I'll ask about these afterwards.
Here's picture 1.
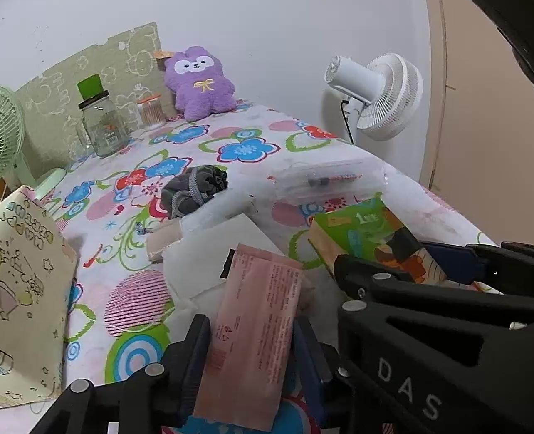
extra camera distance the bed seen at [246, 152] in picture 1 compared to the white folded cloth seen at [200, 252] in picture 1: 16.9 cm
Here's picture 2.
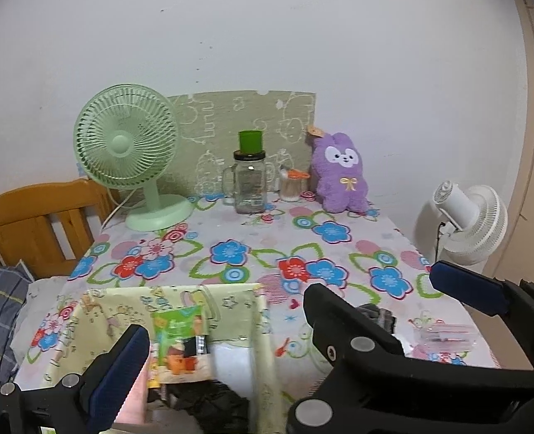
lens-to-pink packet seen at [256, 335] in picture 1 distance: 11.0 cm
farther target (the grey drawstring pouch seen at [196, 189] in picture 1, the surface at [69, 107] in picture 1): the surface at [69, 107] in picture 1
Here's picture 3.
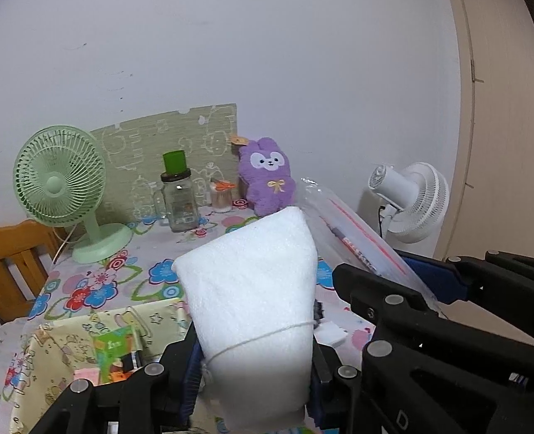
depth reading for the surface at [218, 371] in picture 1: 9.7 cm
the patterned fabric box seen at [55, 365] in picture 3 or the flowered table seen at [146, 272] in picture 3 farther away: the flowered table
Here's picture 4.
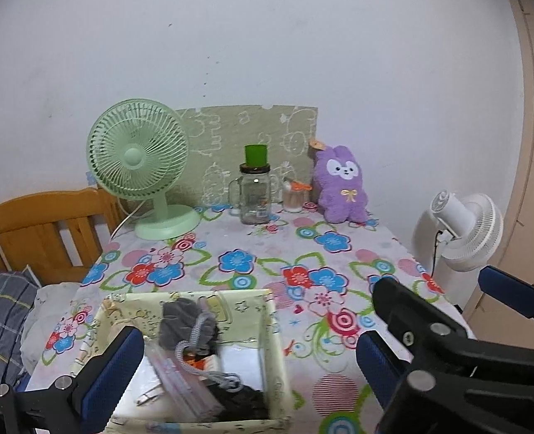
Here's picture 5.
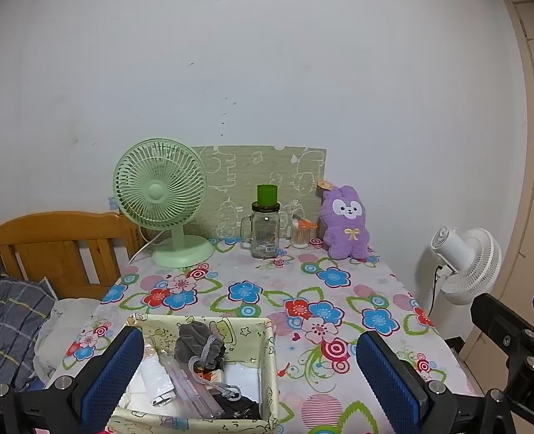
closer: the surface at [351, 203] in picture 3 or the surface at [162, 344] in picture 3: the surface at [162, 344] in picture 3
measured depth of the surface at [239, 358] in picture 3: 7.9 cm
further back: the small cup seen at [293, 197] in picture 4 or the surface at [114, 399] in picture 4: the small cup seen at [293, 197] in picture 4
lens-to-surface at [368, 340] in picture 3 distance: 29.7 cm
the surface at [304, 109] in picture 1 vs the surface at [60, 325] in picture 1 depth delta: 64.6 cm
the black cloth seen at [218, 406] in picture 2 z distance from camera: 16.9 cm
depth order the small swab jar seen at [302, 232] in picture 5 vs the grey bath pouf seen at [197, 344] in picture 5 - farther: the small swab jar
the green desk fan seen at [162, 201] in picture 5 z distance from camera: 51.8 cm
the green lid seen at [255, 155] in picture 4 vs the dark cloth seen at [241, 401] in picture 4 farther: the green lid
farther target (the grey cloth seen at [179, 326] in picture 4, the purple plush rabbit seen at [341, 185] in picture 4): the purple plush rabbit
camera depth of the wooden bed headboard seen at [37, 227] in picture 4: 62.8 cm
